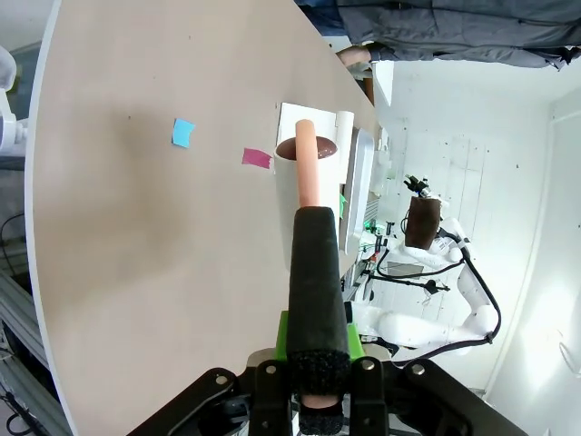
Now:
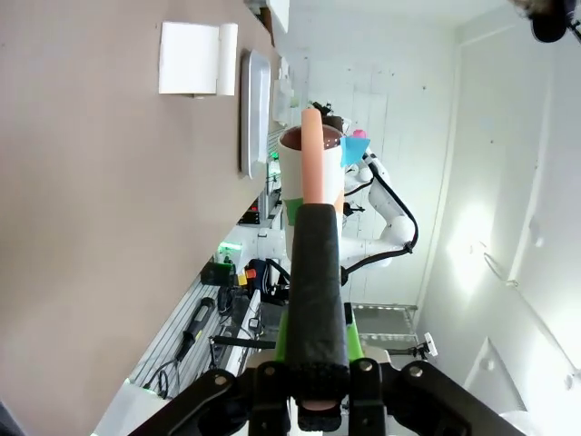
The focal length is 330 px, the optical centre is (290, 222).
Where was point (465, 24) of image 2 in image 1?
[558, 100]
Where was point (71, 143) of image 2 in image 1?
[190, 218]
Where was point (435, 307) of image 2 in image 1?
[503, 394]
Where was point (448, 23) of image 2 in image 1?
[542, 98]
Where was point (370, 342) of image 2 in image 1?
hidden
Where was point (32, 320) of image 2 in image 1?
[126, 374]
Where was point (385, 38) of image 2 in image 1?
[482, 113]
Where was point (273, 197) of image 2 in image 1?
[360, 266]
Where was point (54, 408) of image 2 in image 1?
out of view
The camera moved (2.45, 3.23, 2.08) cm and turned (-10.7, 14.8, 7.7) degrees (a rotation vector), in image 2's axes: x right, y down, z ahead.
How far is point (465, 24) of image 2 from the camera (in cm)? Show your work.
Match in image 1: (558, 100)
Lens distortion: too large to triangulate
Depth by eye ≈ 294.9 cm
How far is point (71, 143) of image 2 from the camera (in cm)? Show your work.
Match in image 1: (190, 218)
Lens distortion: too large to triangulate
Depth by eye ≈ 24.9 cm
